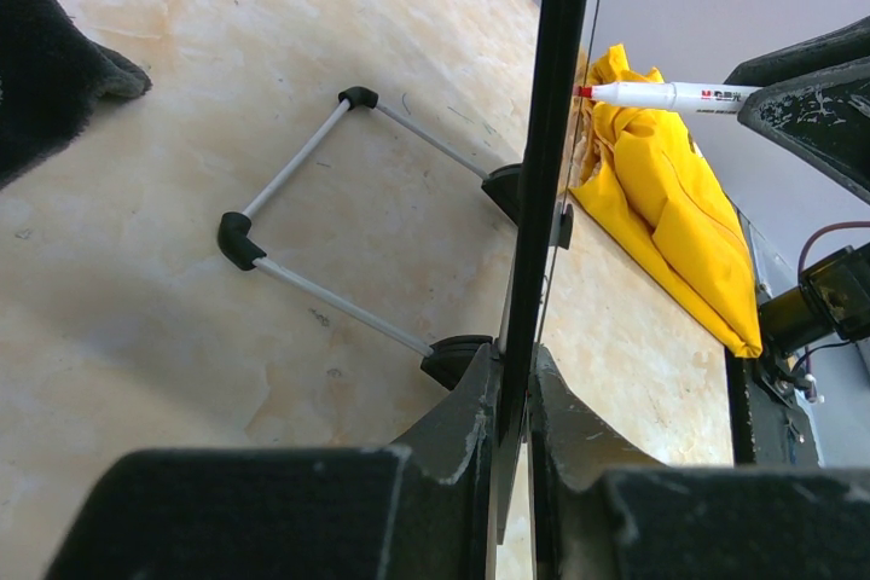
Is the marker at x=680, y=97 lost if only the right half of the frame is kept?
no
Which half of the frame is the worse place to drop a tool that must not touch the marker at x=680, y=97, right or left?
right
